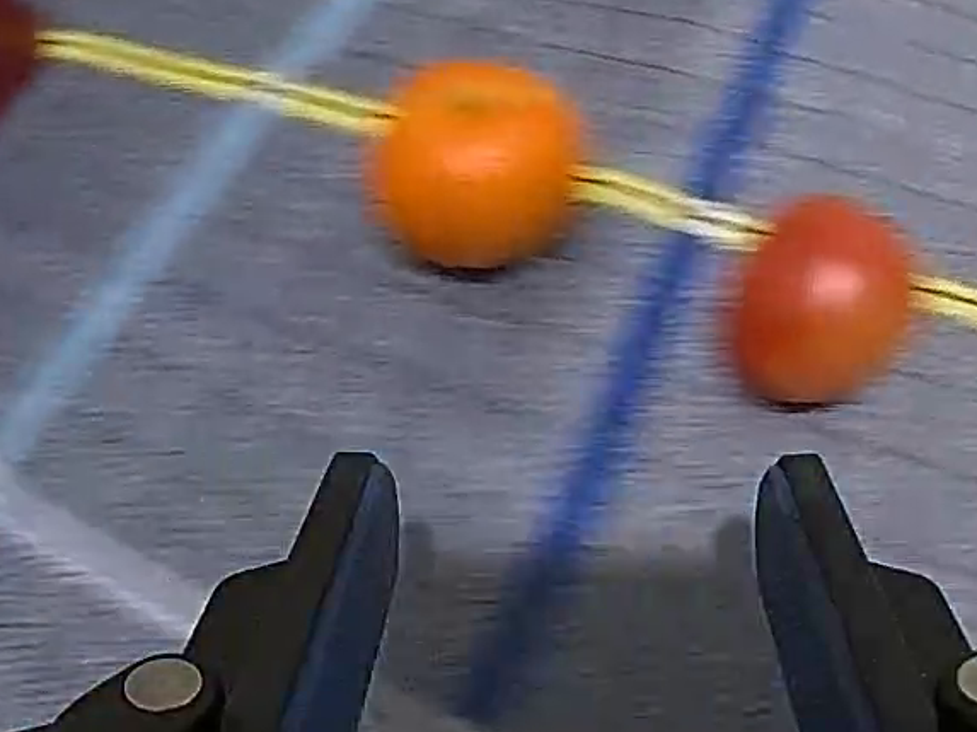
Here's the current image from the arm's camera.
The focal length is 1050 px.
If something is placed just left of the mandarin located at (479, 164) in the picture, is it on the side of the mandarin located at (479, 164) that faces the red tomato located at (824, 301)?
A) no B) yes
A
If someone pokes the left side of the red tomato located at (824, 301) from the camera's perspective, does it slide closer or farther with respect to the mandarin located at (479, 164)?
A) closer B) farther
B
